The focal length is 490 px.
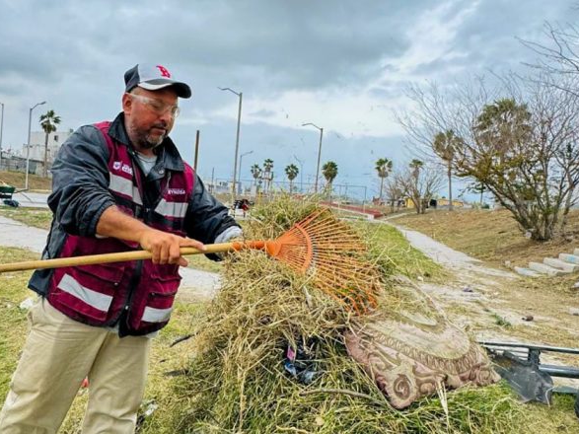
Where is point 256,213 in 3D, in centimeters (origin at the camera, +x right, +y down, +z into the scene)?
(-18, -2, 264)

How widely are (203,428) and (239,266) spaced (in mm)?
738

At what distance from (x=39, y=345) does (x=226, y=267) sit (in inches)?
34.3

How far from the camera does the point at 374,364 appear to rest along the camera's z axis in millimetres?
1938

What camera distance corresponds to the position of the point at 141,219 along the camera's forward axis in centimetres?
211

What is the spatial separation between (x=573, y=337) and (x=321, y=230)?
16.9ft

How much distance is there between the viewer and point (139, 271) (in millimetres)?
2018

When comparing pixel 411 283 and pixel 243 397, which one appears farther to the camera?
pixel 411 283

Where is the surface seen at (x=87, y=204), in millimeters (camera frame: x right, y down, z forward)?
(-730, -44, 1719)

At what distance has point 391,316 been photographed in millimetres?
2199

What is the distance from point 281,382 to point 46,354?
37.9 inches

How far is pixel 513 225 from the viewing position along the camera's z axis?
21963 millimetres

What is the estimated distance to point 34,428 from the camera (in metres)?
1.98

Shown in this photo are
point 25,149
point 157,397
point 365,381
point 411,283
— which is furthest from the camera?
point 25,149

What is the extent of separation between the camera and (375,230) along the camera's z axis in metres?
2.79

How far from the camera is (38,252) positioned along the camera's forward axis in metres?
8.62

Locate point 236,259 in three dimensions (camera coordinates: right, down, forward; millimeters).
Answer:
(-257, 206, 2323)

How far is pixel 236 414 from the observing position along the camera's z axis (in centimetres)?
203

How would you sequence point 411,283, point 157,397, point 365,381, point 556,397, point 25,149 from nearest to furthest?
point 365,381 → point 411,283 → point 157,397 → point 556,397 → point 25,149

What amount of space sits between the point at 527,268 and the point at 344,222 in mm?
12182

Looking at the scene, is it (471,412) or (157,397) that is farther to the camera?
(157,397)

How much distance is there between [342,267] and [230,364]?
2.21ft

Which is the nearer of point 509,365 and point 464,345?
point 464,345
